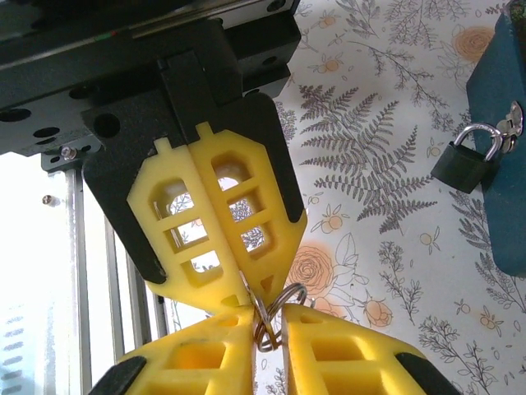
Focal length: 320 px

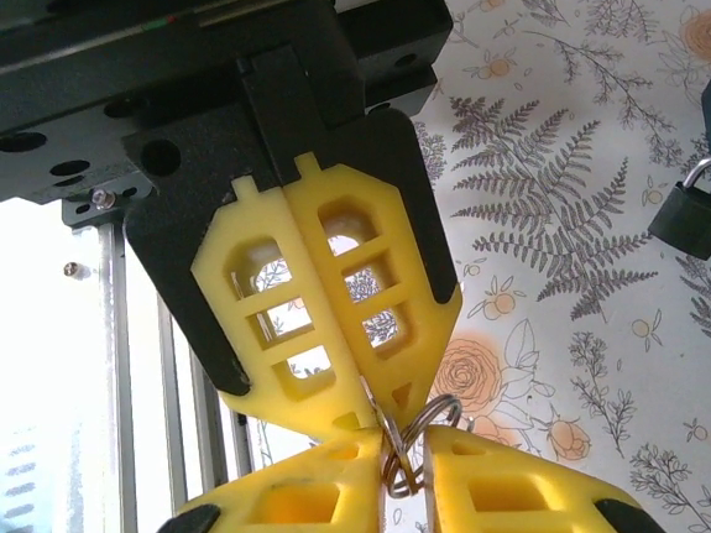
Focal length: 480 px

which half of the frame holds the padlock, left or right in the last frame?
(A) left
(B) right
B

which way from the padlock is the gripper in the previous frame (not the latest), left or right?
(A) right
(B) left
B

